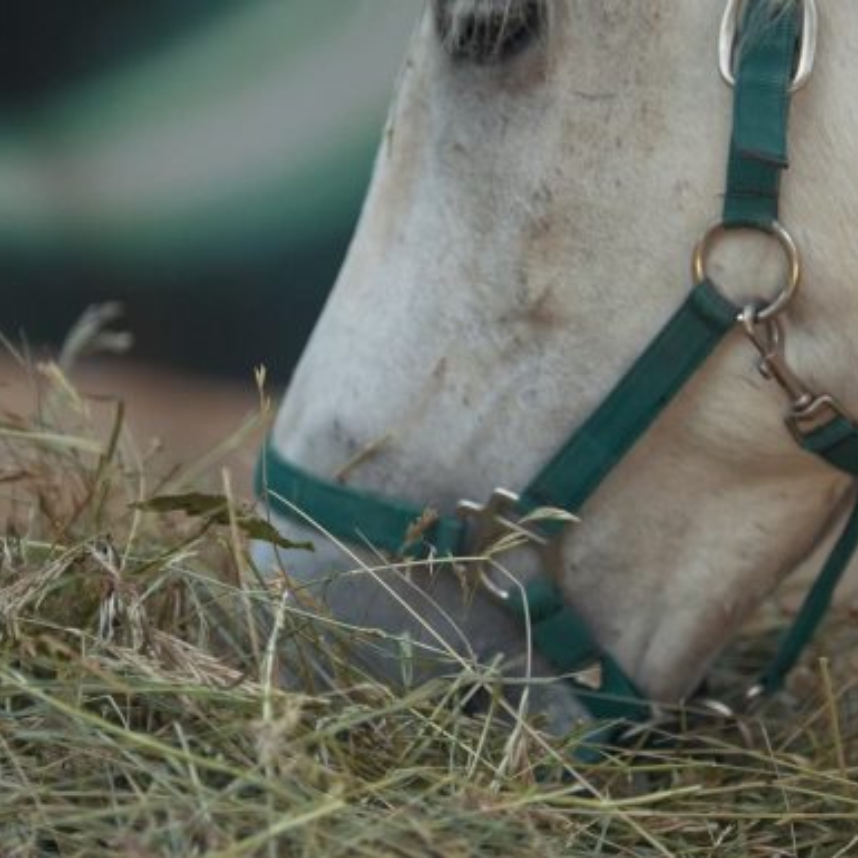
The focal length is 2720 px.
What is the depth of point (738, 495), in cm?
122.6
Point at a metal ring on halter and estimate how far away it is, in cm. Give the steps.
Position in the image: (787, 255)
Edges: (698, 239), (796, 284)
Span in the image = sqrt((796 - 698)**2 + (284 - 239)**2) = 108 px
Real span ~ 4.6 cm
Distance from the camera = focal length * real span / span in the image = 2720 * 4.6 / 108 = 115.9 cm
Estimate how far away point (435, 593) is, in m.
1.217
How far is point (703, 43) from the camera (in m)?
1.159
